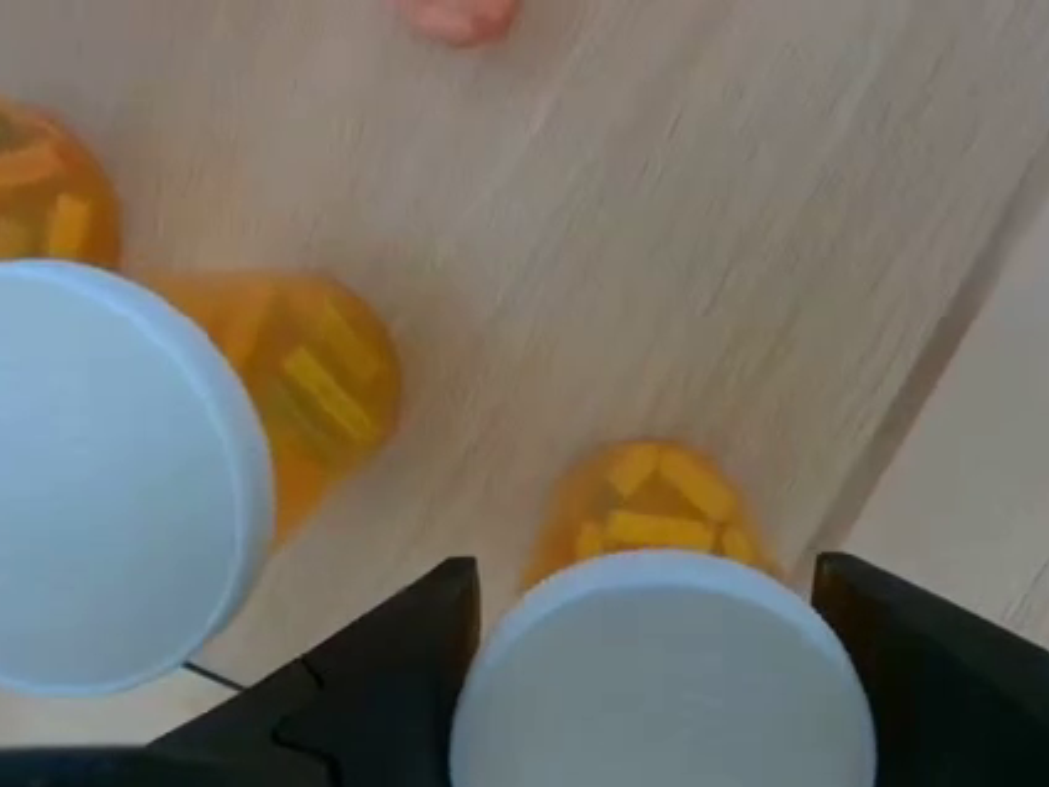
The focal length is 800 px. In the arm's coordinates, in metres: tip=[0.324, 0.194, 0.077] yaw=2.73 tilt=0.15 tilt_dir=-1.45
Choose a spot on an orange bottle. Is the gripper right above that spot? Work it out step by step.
Orange bottle: at (656, 706)
Going straight down, the gripper lands at: (645, 593)
Offset right in the picture: about 0.001 m
Offset up in the picture: about -0.002 m
Picture right, in the arm's axes = (cos(yaw), sin(yaw)) = (cos(2.73), sin(2.73)) = (-0.916, 0.400)
Picture up, in the arm's axes = (-sin(yaw), cos(yaw)) = (-0.400, -0.916)
Move = offset right * picture right + offset up * picture up = 0.001 * (-0.916, 0.400) + (-0.002) * (-0.400, -0.916) = (0.000, 0.002) m
Goal = tip + move = (0.324, 0.194) + (0.000, 0.002) = (0.324, 0.196) m
Length of the move = sqrt(0.000^2 + 0.002^2) = 0.002 m
Lined up (within 0.02 m)? 0.002 < 0.02, so yes
